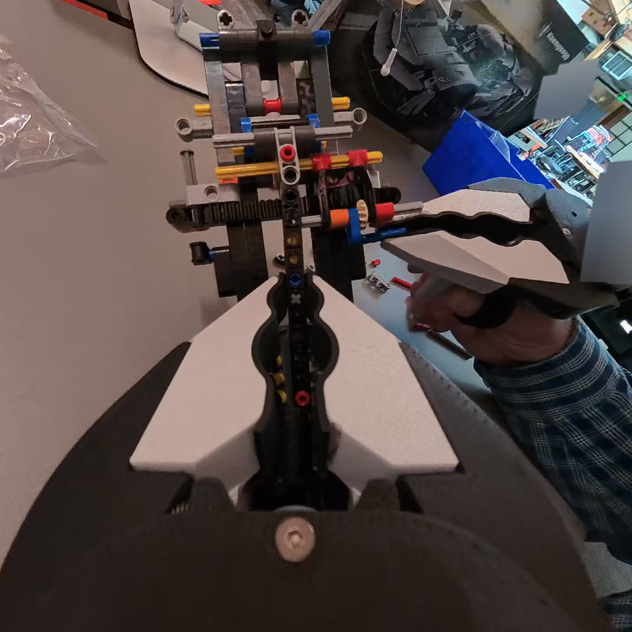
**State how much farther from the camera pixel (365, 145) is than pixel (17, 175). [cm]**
Close to 33.8 centimetres.

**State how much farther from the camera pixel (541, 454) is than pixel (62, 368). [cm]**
Close to 16.2 centimetres.

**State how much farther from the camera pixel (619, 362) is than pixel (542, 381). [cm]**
Close to 142.2 centimetres.

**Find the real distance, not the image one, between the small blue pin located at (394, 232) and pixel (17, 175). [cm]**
Looks like 21.1 centimetres.

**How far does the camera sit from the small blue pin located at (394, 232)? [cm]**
15.9 centimetres.

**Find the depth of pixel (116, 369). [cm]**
It's 15.3 centimetres away.

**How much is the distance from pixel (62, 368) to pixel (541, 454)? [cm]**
About 36.5 centimetres.

